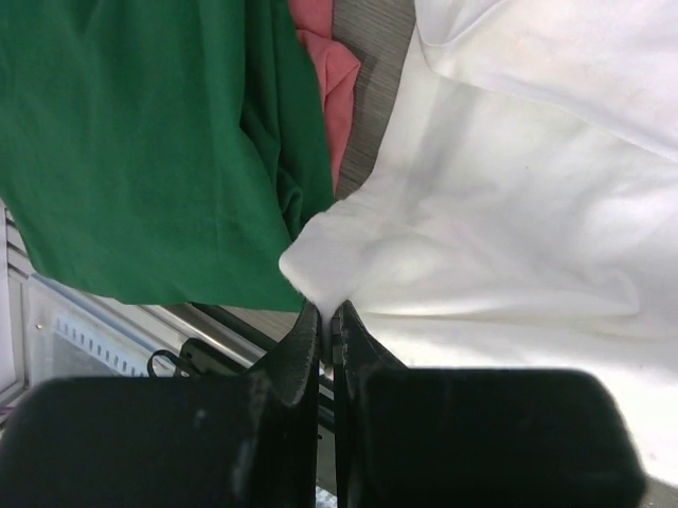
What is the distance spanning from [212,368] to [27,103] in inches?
9.88

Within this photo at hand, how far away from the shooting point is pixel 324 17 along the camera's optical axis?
220mm

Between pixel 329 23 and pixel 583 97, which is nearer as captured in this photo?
pixel 583 97

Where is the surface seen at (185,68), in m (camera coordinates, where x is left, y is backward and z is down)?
(0.074, -0.197, -0.090)

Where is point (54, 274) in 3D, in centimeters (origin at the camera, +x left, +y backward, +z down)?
(21.8, -31.5, 1.4)

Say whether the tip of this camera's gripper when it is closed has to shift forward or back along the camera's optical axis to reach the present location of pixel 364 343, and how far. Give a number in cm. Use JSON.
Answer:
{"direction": "back", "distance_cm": 4.9}

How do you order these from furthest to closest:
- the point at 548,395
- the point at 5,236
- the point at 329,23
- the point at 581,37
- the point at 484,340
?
the point at 5,236, the point at 484,340, the point at 329,23, the point at 581,37, the point at 548,395

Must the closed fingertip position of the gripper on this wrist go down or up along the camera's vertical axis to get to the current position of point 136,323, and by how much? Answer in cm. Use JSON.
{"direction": "down", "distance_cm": 4.7}

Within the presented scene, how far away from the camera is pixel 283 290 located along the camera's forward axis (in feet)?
0.739

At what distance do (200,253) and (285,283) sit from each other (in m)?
0.047

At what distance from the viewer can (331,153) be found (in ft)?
0.798

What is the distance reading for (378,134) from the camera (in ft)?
0.802

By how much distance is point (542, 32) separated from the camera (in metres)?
0.194

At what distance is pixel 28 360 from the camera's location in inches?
19.70

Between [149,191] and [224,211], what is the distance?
1.64 inches

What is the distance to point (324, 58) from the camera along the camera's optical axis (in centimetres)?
21.3

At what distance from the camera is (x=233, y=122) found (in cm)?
18.0

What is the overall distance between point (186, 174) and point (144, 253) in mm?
55

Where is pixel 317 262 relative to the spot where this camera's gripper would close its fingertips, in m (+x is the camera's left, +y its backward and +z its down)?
(0.005, -0.008, -0.016)

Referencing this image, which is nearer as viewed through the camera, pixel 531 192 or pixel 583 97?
pixel 583 97

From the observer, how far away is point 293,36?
20.8 cm

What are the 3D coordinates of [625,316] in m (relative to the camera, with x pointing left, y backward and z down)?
(-0.159, -0.229, 0.034)

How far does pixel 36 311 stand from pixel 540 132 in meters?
0.509

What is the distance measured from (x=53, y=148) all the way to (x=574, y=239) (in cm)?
30.4

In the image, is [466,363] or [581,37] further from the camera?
[466,363]

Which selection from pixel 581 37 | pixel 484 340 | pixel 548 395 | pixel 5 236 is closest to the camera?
pixel 548 395

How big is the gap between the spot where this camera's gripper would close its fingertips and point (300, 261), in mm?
20
